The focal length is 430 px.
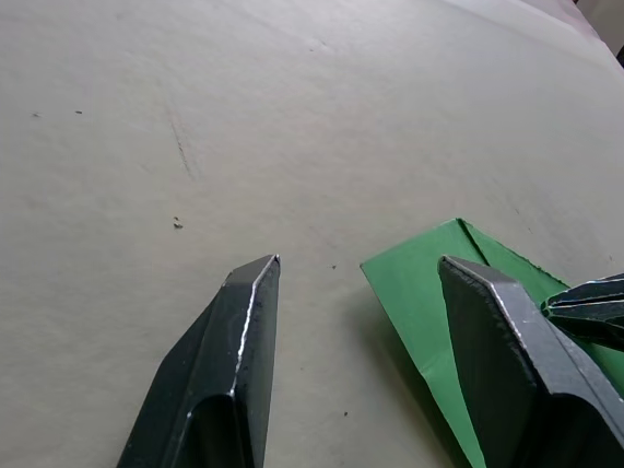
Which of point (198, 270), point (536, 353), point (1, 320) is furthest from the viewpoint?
point (198, 270)

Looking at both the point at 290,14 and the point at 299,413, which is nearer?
the point at 299,413

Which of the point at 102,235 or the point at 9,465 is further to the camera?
the point at 102,235

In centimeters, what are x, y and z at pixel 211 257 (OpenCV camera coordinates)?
(-2.6, 0.6, 11.1)

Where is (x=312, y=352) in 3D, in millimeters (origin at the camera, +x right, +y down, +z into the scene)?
(0, 31, 112)

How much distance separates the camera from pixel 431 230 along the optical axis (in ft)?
0.517

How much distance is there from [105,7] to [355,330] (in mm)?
127

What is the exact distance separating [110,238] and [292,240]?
4.9cm

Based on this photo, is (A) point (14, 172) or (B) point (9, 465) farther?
(A) point (14, 172)

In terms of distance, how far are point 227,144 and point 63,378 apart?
0.256 feet

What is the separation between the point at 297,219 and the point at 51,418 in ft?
0.259

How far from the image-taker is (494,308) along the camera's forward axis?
0.070 metres

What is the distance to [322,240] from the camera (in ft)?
0.437

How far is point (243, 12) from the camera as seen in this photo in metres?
0.174

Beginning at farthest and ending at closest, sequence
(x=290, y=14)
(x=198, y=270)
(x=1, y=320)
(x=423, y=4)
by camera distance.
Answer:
(x=423, y=4), (x=290, y=14), (x=198, y=270), (x=1, y=320)

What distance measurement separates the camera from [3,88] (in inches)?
4.23

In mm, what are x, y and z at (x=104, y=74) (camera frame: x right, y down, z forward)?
(-59, -45, 125)

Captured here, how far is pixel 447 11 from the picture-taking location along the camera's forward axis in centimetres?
29.4

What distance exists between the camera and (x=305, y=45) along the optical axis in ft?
0.599

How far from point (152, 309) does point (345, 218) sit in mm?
69

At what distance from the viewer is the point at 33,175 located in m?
0.100

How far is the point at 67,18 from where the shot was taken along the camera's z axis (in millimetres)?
129

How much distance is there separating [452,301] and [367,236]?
0.181ft
